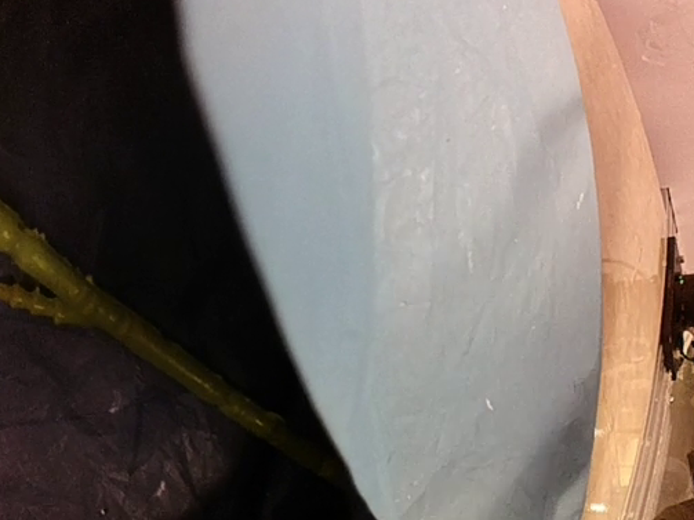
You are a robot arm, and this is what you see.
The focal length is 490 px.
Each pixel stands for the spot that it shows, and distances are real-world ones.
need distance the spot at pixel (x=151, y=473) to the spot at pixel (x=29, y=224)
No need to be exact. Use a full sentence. The straight-line distance between the spot at pixel (x=151, y=473) and the spot at pixel (x=29, y=224) is 43 mm.
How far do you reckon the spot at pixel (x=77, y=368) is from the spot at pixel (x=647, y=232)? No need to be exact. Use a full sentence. The direct distance between the spot at pixel (x=77, y=368) and the spot at pixel (x=647, y=232) works out to 494 mm.
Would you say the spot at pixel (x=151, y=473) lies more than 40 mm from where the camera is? Yes
